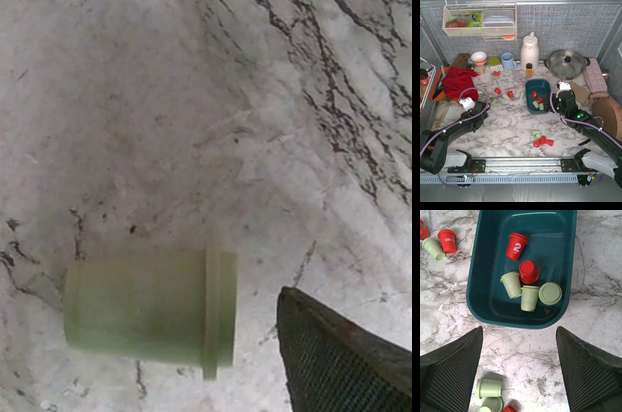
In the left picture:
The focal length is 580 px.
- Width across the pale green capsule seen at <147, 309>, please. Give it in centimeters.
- 2.7 cm
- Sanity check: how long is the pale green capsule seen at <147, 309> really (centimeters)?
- 4.3 cm
